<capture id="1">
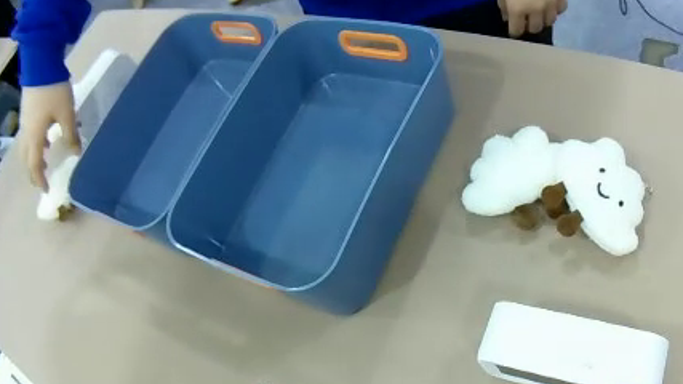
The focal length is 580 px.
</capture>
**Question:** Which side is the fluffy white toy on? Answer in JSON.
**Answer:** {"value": "right"}

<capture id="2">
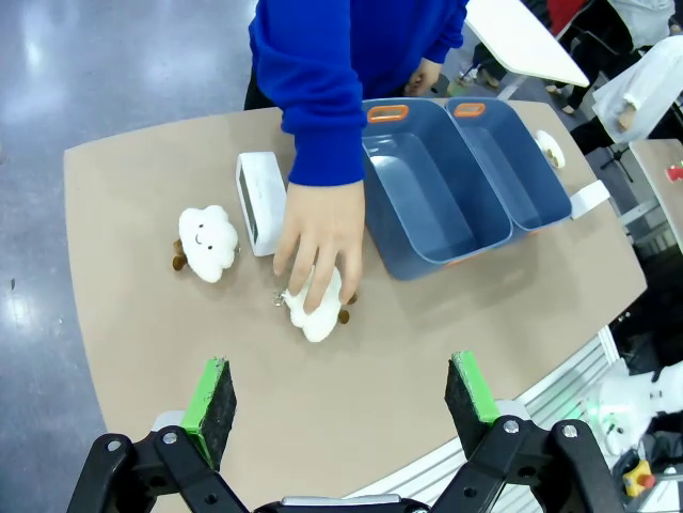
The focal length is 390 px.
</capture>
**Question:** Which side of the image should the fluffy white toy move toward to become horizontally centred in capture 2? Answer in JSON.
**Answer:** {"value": "right"}

